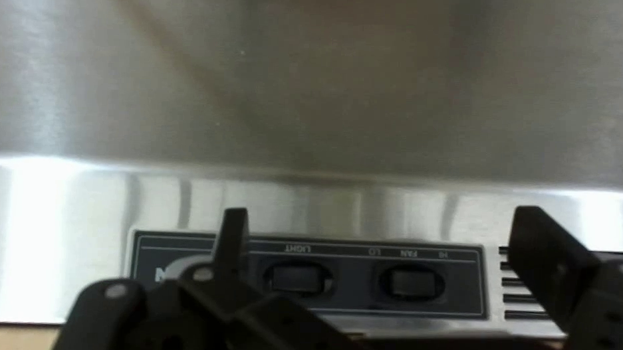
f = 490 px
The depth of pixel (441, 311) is 20.1 cm.
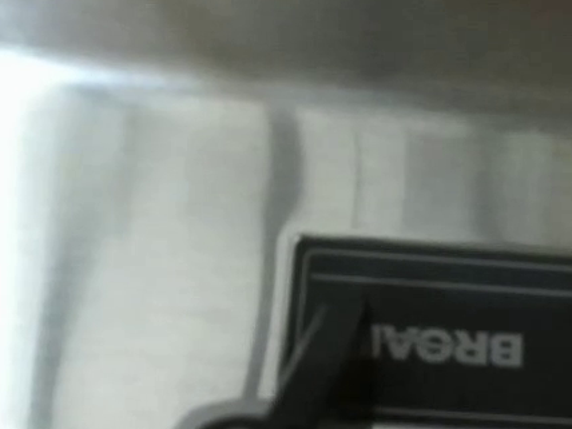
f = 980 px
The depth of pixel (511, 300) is 16.1 cm.
